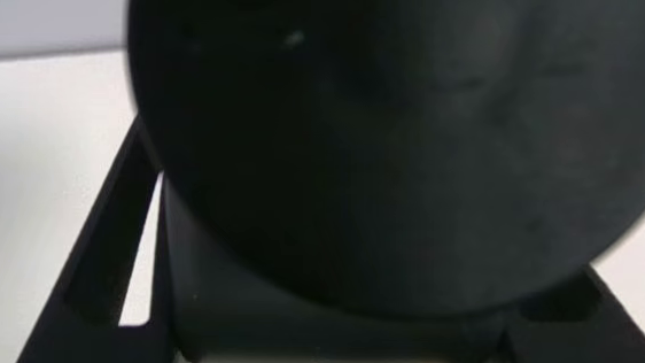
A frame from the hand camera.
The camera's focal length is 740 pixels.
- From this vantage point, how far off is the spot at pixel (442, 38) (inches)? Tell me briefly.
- It's roughly 3.5 in from the lens.
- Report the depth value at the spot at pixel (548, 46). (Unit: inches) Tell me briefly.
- Roughly 3.5 in from the viewpoint.
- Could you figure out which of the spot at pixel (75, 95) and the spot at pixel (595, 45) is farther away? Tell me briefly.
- The spot at pixel (75, 95), I'd say.
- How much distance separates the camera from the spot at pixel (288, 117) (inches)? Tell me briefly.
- Close to 3.5 in.
